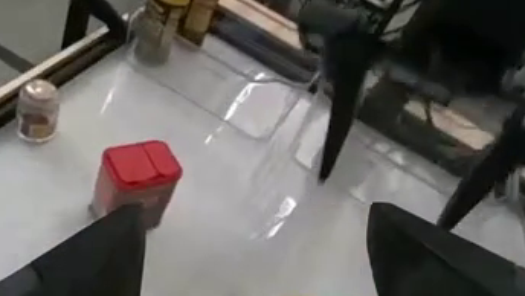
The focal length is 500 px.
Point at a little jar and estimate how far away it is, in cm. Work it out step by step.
Pixel: (37, 106)
Edge pixels: (37, 80), (37, 142)
Apparent size = 142 − 80 = 62 px
True size ≈ 6.6 cm
Distance from the camera = focal length × true size / apparent size = 500 × 6.6 / 62 = 53.2 cm
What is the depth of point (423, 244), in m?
0.082
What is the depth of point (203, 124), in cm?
62.9
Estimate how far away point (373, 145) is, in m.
0.714
